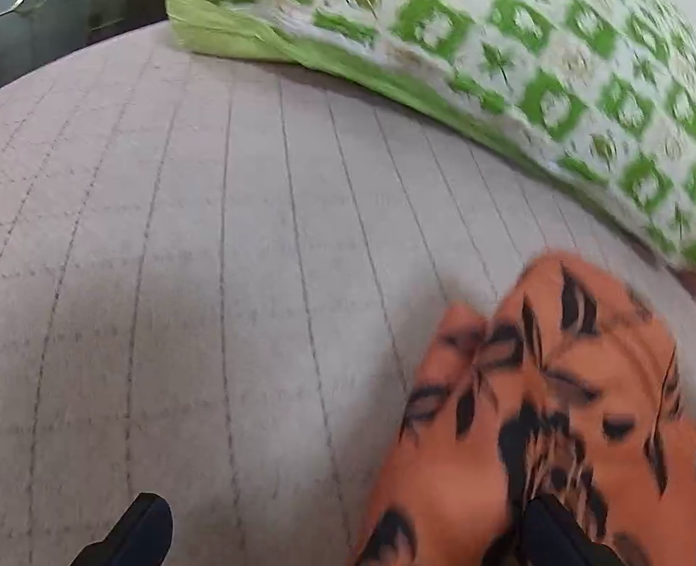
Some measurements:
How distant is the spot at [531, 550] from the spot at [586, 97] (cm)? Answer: Estimated: 28.9 cm.
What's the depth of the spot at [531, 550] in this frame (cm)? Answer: About 9.0 cm from the camera.
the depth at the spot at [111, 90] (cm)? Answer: 25.7 cm from the camera.
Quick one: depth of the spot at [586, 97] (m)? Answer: The spot at [586, 97] sits about 0.255 m away.
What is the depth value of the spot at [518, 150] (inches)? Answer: Depth: 12.0 in.
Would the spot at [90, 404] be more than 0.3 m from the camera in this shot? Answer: No.
